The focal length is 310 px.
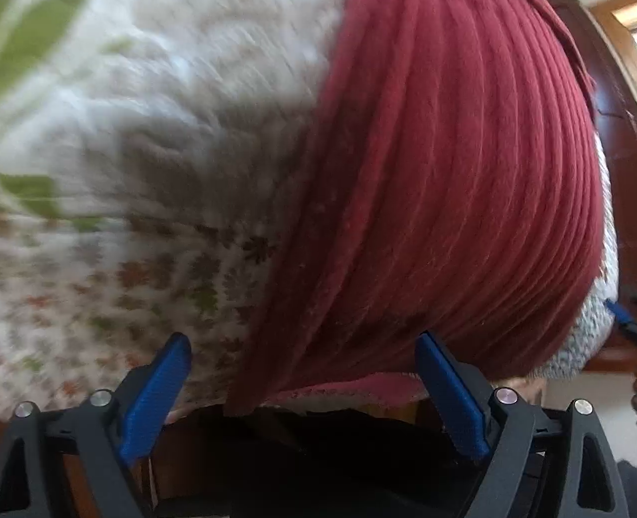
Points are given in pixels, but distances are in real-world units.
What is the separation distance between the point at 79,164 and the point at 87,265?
40mm

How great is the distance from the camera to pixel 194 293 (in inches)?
4.72

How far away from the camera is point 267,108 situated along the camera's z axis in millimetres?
94

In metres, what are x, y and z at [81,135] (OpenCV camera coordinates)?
(-0.075, -0.039, 0.070)

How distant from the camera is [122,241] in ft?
0.312

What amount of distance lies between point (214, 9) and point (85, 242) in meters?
0.096

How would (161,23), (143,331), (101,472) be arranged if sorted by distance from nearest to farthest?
1. (101,472)
2. (161,23)
3. (143,331)

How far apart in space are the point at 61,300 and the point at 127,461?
0.266 feet

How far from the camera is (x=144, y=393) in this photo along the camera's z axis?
0.072m

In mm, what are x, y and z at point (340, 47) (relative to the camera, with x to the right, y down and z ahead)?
(9, -73, 88)

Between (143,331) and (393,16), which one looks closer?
(393,16)

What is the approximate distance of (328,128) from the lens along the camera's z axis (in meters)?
0.095

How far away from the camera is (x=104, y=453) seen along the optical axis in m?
0.047

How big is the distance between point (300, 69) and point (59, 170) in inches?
3.55

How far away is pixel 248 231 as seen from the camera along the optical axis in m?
0.116

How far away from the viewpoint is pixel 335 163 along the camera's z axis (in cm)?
9.7

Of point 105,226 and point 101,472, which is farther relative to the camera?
point 105,226
